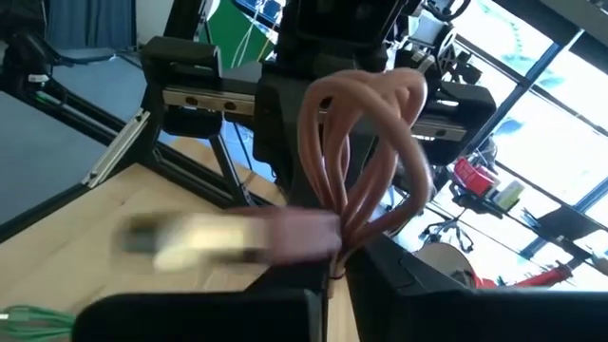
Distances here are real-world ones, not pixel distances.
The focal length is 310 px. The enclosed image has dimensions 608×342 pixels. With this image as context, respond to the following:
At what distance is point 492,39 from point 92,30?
387.9 centimetres

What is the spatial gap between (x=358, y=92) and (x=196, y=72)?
115mm

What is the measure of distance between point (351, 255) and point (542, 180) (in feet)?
14.646

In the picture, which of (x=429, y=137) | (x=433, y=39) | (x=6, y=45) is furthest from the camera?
(x=6, y=45)

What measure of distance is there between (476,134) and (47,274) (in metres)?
0.462

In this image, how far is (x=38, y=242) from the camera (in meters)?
0.379

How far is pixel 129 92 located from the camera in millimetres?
2496

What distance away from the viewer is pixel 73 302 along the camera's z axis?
346 millimetres

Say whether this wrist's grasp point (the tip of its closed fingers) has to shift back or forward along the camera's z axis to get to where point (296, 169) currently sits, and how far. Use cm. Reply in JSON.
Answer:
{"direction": "forward", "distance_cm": 2.3}

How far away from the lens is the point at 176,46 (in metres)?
0.148

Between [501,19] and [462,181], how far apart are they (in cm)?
202.0

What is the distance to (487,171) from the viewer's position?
7.891ft

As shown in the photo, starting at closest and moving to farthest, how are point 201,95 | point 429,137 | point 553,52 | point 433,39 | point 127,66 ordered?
1. point 201,95
2. point 429,137
3. point 433,39
4. point 127,66
5. point 553,52

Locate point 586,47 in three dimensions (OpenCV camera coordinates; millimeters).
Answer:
(2642, -1181, 2922)

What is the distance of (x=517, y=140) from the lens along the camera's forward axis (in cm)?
351.0

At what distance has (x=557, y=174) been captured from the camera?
11.698ft

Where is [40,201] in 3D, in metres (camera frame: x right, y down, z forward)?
(-0.373, 0.042, 0.423)

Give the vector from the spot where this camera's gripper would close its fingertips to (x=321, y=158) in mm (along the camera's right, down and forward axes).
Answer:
(-7, -22, -21)

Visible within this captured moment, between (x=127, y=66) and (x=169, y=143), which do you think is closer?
(x=169, y=143)

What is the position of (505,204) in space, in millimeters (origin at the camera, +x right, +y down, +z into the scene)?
(1399, 235, 2185)

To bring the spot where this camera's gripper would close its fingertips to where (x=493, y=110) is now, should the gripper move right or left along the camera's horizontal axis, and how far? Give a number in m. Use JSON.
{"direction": "right", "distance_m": 0.092}

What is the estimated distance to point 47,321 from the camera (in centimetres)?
31.6

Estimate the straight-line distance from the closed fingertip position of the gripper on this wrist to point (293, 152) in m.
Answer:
0.041

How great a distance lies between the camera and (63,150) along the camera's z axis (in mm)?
1634

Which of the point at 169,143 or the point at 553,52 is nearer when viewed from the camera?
the point at 169,143

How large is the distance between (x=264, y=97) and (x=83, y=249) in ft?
1.304

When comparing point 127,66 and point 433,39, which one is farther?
point 127,66
